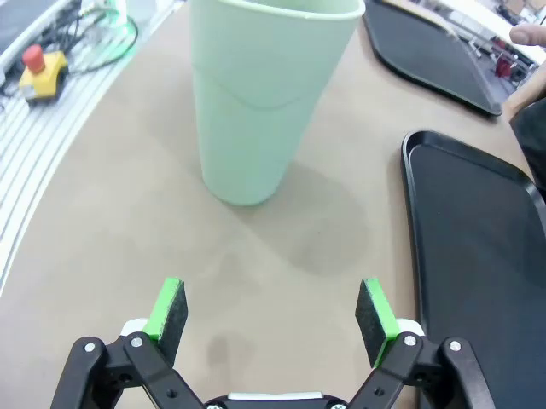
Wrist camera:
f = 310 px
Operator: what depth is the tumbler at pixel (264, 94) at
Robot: 13.9 centimeters
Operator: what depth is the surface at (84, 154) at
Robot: 23.5 centimeters
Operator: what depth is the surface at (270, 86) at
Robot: 13.4 centimeters
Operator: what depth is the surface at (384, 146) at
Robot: 30.8 centimeters
